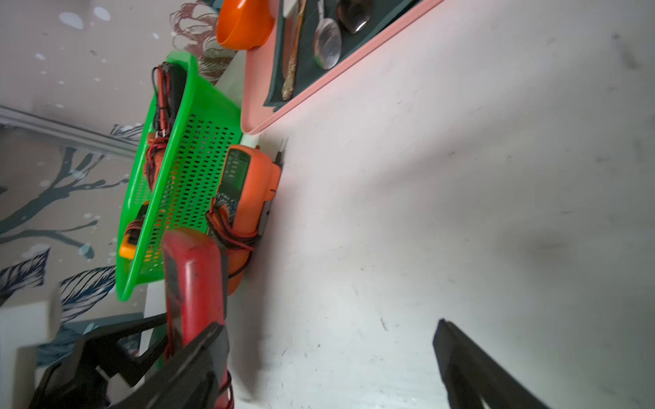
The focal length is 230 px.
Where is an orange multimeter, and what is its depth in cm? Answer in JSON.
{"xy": [237, 215], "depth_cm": 26.0}
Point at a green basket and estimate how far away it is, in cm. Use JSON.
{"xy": [208, 128], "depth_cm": 33.9}
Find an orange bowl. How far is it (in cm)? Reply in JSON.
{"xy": [244, 27], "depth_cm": 32.9}
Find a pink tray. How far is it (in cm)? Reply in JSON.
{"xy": [258, 115], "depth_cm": 35.2}
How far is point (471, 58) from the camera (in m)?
0.158
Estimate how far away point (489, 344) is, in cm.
12.7
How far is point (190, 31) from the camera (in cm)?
48.0
